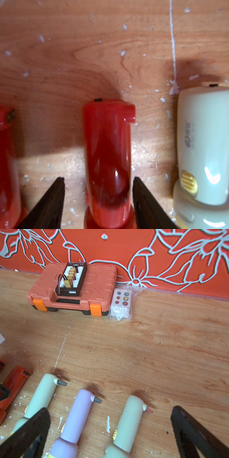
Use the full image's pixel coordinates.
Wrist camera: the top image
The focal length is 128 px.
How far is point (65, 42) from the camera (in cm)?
9.8
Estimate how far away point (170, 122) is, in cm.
12.5
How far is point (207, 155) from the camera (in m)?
0.103
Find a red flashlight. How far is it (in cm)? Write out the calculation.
Pixel: (107, 150)
Endpoints: (86, 164), (131, 163)
Size in pixels = √((131 − 86)² + (164 − 163)²) = 45 px
Real size ≈ 3.2 cm
Depth = focal length × real size ÷ size in pixels = 128 × 3.2 ÷ 45 = 9.1 cm
